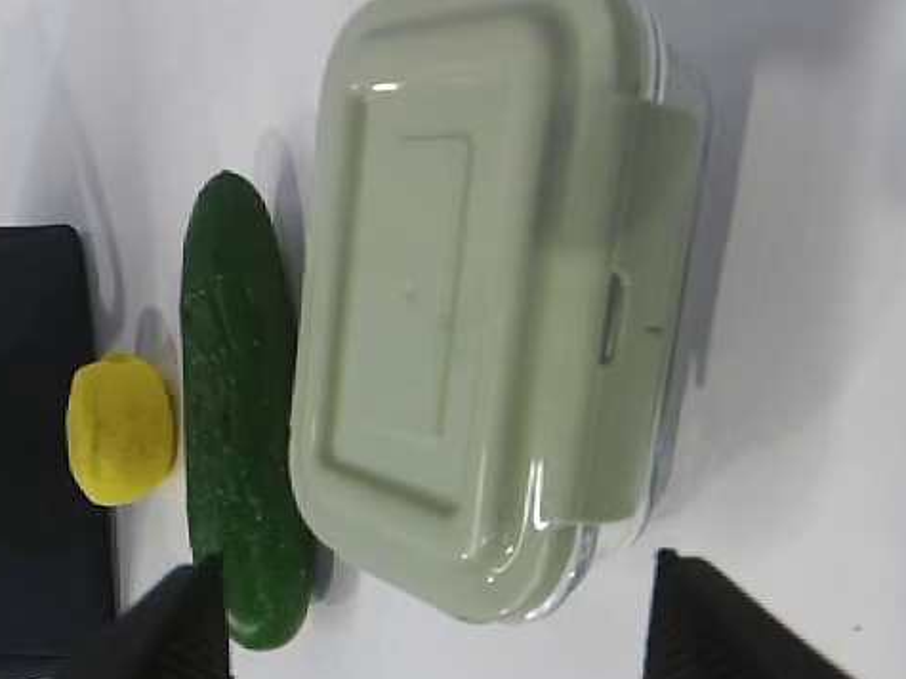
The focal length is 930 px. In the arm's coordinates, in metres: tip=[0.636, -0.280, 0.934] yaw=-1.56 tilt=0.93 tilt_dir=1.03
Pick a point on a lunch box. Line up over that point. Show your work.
Lunch box: pixel (483, 285)
Spot straight below the gripper: (835, 541)
Offset right in the image ≈ -0.048 m
Offset up in the image ≈ 0.055 m
Image right, in the arm's axes = (cos(yaw), sin(yaw)) = (cos(-1.56), sin(-1.56)) = (0.011, -1.000)
Image up, in the arm's axes = (-sin(yaw), cos(yaw)) = (1.000, 0.011)
Move = offset right × image right + offset up × image up = -0.048 × (0.011, -1.000) + 0.055 × (1.000, 0.011) = (0.054, 0.049) m
Target = tip + move = (0.636, -0.280) + (0.054, 0.049) = (0.690, -0.231) m
Distance to move = √(0.054² + 0.049²) = 0.073 m
Lined up before the move (within 0.02 m)? 0.073 ≥ 0.02, so no
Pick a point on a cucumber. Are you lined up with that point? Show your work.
Cucumber: pixel (243, 437)
Spot straight below the gripper: (835, 541)
Offset right in the image ≈ -0.196 m
Offset up in the image ≈ 0.021 m
Image right, in the arm's axes = (cos(yaw), sin(yaw)) = (cos(-1.56), sin(-1.56)) = (0.011, -1.000)
Image up, in the arm's axes = (-sin(yaw), cos(yaw)) = (1.000, 0.011)
Move = offset right × image right + offset up × image up = -0.196 × (0.011, -1.000) + 0.021 × (1.000, 0.011) = (0.019, 0.196) m
Target = tip + move = (0.636, -0.280) + (0.019, 0.196) = (0.655, -0.084) m
Distance to move = √(0.019² + 0.196²) = 0.197 m
Lined up (within 0.02 m)? 0.197 ≥ 0.02, so no
